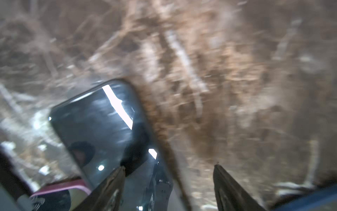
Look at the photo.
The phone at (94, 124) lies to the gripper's left.
